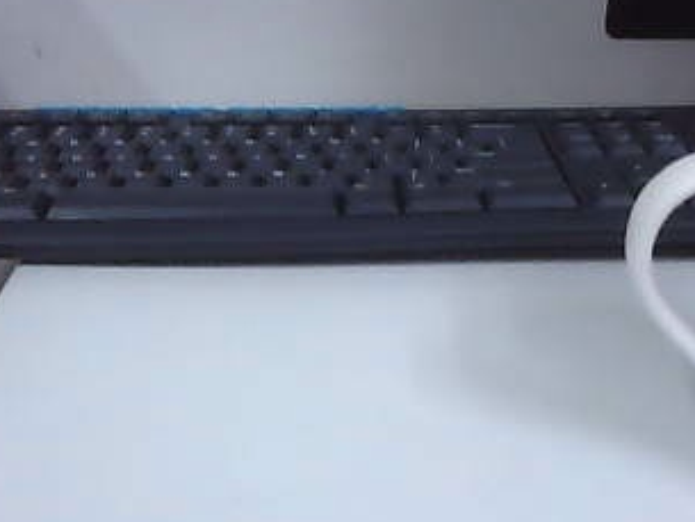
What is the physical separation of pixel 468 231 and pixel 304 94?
23.7 centimetres

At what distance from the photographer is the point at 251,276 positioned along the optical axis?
0.407 metres

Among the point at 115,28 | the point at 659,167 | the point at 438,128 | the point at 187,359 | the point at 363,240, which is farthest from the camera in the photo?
the point at 115,28

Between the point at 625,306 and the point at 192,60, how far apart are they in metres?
0.320

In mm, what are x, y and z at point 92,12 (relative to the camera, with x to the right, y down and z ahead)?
(-142, -138, 595)

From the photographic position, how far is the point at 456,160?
0.453 meters

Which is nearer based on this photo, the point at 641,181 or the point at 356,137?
the point at 641,181

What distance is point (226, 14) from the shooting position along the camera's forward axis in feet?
1.950

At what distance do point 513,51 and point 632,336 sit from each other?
0.274m

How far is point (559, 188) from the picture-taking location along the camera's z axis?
0.424 m

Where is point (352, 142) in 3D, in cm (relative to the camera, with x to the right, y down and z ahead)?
(0.2, -5.3, 47.1)

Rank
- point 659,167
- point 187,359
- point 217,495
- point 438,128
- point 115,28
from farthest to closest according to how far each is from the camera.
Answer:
point 115,28 > point 438,128 > point 659,167 > point 187,359 > point 217,495

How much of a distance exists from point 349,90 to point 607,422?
335 millimetres

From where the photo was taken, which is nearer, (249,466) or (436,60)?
(249,466)

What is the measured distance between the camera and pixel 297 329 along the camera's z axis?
37.1cm

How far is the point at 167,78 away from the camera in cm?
61.0

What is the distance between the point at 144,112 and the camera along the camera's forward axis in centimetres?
50.8

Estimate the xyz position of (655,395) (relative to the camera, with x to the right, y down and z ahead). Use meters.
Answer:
(0.101, 0.044, 0.334)

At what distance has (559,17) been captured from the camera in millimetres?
589

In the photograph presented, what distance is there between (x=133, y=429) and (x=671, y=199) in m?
0.172

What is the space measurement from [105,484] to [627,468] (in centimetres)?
15.1

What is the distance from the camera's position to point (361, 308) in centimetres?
38.5

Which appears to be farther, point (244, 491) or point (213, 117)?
point (213, 117)
